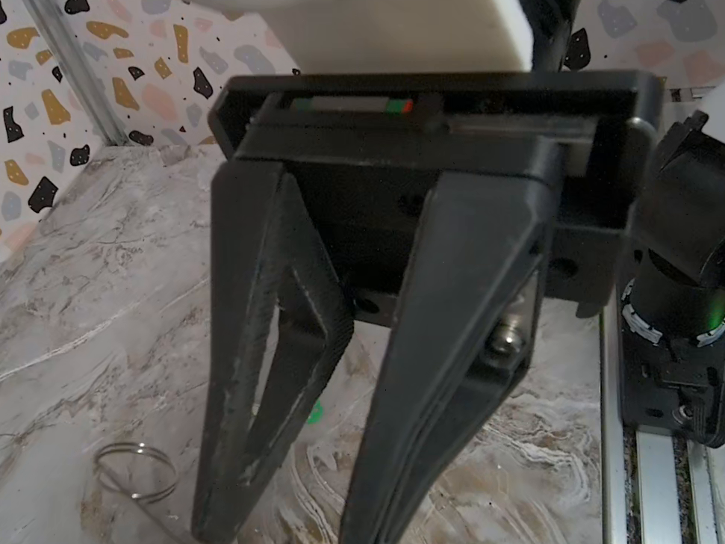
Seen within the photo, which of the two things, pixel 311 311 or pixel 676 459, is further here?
pixel 676 459

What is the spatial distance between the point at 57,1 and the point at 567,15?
2.606 feet

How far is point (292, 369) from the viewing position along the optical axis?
0.467ft

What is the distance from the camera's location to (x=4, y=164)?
66.3cm

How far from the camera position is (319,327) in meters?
0.143

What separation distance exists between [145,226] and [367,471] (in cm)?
61.9

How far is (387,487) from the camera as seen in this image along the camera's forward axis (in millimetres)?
92

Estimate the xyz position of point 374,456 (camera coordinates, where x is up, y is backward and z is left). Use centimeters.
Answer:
(-3.3, -9.3, -0.2)

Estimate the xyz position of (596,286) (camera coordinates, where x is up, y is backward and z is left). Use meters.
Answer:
(-0.004, -0.137, -0.059)

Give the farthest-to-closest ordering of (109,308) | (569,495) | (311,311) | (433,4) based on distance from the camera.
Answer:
1. (109,308)
2. (569,495)
3. (311,311)
4. (433,4)

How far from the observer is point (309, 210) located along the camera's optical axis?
12.8cm

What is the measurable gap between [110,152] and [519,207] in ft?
2.684

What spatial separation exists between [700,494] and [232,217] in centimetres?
37.4

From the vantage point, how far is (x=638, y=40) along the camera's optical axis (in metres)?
0.628

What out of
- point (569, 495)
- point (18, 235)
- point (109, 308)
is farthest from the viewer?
point (18, 235)

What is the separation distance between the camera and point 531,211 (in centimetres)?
10.0

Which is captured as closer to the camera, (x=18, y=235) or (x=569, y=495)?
(x=569, y=495)

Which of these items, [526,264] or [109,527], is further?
[109,527]

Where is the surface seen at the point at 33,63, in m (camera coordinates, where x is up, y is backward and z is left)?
(0.282, -0.704, 0.479)

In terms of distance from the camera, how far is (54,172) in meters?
0.743

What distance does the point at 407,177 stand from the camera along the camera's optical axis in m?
0.112

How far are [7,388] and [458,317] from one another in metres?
0.562
